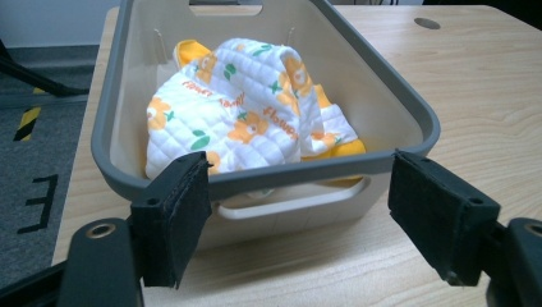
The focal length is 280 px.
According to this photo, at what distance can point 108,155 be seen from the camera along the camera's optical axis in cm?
13.2

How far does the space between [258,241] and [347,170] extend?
0.095 meters

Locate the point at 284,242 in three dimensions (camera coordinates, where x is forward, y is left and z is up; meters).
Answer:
(0.203, -0.010, -0.065)

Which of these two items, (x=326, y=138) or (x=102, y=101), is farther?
(x=326, y=138)

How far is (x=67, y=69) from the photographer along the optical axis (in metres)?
1.239

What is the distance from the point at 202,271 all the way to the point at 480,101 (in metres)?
0.387

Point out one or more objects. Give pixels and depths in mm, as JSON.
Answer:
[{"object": "grey plastic bin", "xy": [414, 106], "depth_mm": 184}, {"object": "small dark round hole cover", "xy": [426, 23], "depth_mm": 517}]

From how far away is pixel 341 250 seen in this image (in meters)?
0.204

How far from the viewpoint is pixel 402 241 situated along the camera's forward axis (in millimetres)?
213

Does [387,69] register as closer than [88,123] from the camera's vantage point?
Yes

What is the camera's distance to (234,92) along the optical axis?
0.202m

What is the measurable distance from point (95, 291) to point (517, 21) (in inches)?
32.40

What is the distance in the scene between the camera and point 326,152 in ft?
0.744

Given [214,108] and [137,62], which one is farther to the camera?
[137,62]

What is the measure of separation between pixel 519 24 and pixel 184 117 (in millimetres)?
725

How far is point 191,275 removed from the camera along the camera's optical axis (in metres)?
0.182

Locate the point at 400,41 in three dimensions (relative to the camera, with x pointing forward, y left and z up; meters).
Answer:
(0.453, -0.213, 0.184)

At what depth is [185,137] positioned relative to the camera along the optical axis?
0.180m
